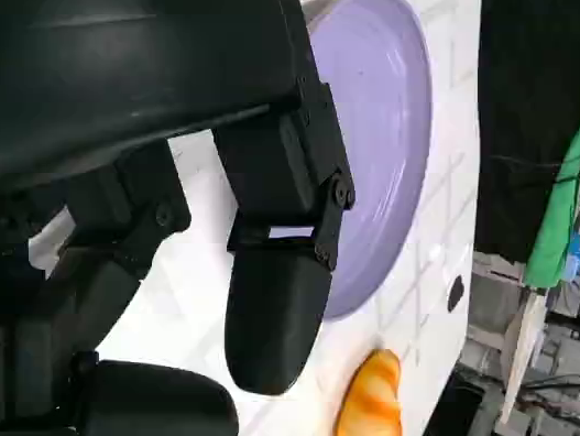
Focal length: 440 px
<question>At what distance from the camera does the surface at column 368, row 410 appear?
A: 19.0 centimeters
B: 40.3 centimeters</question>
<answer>B</answer>
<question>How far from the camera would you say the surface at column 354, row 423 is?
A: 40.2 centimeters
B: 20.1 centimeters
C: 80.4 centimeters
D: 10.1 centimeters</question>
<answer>A</answer>
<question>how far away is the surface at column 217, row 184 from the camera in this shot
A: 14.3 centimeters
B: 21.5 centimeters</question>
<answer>B</answer>
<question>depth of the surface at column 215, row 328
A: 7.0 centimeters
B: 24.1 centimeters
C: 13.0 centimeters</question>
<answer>B</answer>
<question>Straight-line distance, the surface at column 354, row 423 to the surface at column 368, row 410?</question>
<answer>1.7 centimeters</answer>
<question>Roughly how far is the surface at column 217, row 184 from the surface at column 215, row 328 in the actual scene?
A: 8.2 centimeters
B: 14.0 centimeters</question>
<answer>A</answer>
